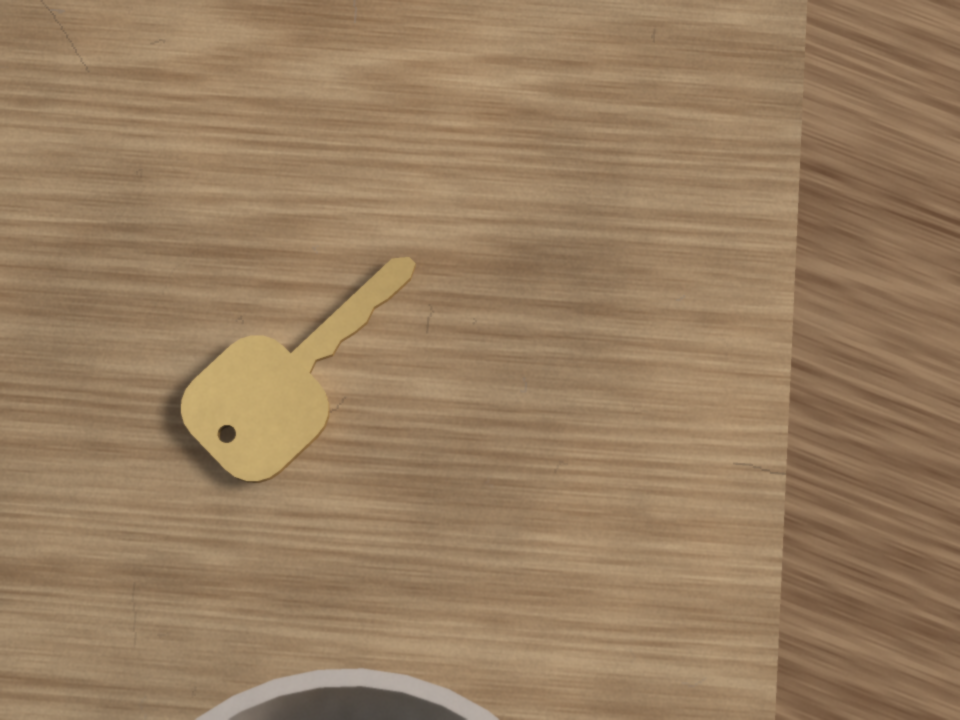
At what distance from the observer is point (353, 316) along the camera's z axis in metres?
0.407

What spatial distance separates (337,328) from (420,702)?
10.7cm

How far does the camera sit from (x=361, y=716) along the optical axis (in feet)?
1.148

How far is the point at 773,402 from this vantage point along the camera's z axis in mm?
407

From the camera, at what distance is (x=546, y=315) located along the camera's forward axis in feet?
1.347

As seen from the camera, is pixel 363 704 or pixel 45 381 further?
pixel 45 381

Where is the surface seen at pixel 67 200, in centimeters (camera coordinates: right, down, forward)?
(-9.2, -3.6, 41.4)

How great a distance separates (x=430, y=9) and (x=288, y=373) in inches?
3.56

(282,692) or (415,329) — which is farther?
(415,329)

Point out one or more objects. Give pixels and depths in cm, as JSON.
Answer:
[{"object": "key", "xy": [277, 387], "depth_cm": 40.3}]

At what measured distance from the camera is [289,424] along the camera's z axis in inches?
15.83

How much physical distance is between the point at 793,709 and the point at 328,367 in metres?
0.125

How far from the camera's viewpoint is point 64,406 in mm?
406

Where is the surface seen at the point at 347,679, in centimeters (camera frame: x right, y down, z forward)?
(-2.3, 5.5, 32.2)

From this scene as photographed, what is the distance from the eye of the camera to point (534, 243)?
0.413m

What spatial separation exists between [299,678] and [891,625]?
14.3 centimetres

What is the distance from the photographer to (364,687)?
0.322 metres
